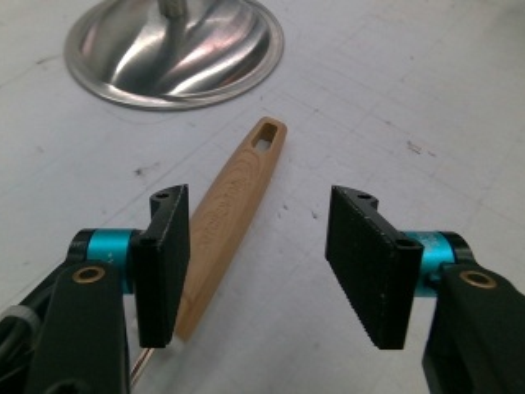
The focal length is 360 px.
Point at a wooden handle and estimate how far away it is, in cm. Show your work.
Position in the image: (223, 215)
Edges: (195, 213), (241, 236)
Size in the image = √((241 - 195)² + (236 - 213)²) = 51 px
Physical size ≈ 2.1 cm
Depth = focal length · physical size / size in the image = 360 · 2.1 / 51 = 14.8 cm
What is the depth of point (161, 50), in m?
0.223
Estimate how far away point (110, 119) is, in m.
0.203
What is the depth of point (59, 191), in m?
0.174
